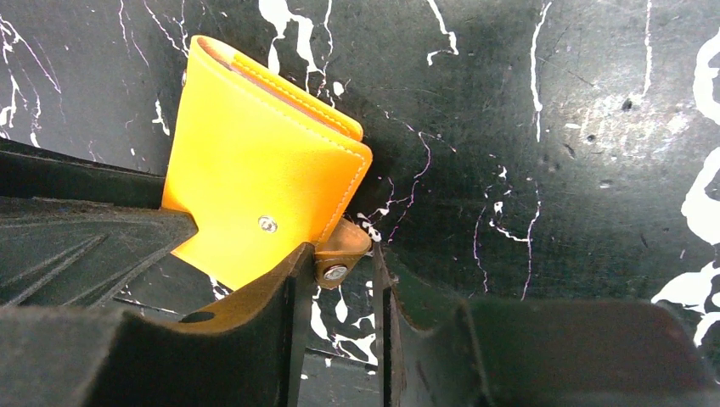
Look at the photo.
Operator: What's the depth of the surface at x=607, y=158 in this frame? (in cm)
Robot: 11.6 centimetres.
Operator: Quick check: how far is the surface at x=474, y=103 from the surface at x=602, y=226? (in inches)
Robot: 2.4 inches.
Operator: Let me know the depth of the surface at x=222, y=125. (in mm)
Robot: 134 millimetres.
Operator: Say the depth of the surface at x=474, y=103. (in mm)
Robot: 121 millimetres.
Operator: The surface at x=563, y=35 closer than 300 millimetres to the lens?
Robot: Yes.
